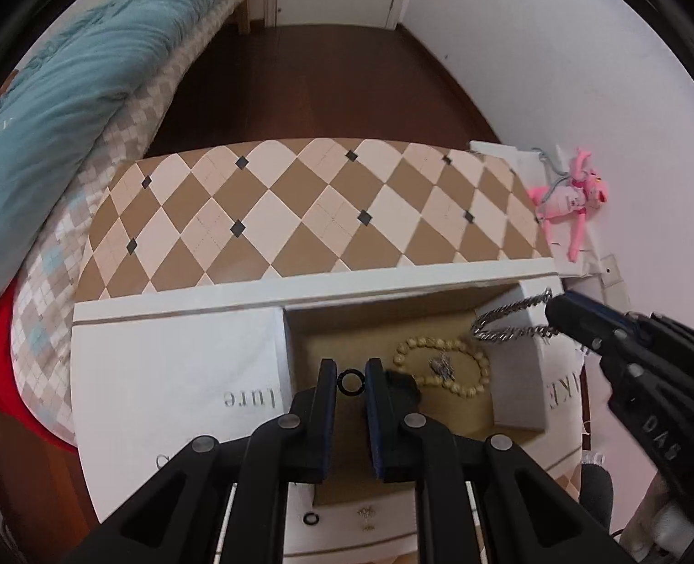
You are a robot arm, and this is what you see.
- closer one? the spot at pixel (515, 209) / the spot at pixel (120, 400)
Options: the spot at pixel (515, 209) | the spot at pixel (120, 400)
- the spot at pixel (120, 400)
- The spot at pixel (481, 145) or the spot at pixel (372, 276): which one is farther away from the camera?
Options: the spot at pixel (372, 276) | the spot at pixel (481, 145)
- the spot at pixel (481, 145)
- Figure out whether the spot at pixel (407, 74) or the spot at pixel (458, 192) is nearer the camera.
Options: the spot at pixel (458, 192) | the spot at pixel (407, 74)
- the spot at pixel (458, 192)
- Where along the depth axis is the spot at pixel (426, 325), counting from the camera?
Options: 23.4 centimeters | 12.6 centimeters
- 23.4 centimeters
